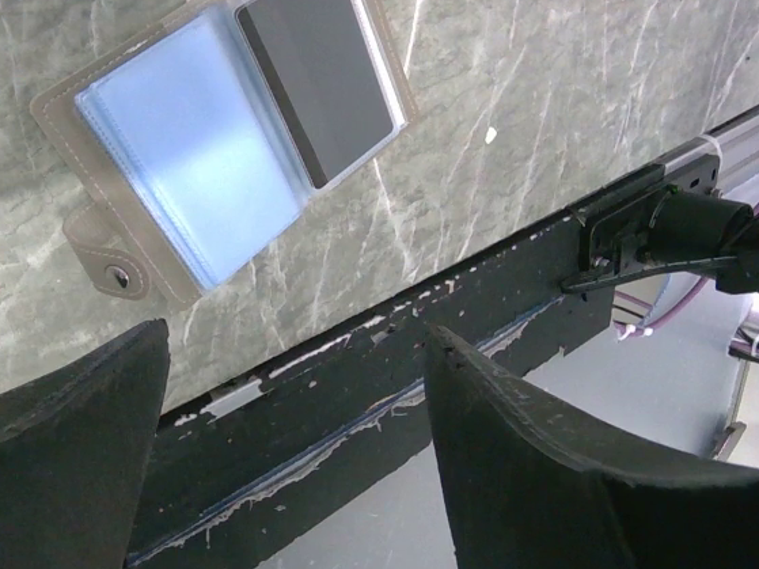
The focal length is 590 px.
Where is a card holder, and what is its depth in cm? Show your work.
Position in the image: (220, 120)
Edge pixels: (168, 17), (292, 220)
Apparent size = sqrt((292 - 168)^2 + (220 - 17)^2) = 238 px
Physical size: about 9.7 cm
Distance from the camera = focal length * physical size / apparent size = 590 * 9.7 / 238 = 24.0 cm
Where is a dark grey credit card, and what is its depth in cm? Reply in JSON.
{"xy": [300, 27], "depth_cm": 24.4}
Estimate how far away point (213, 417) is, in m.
0.293
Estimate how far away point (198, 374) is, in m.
0.282
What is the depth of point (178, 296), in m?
0.252
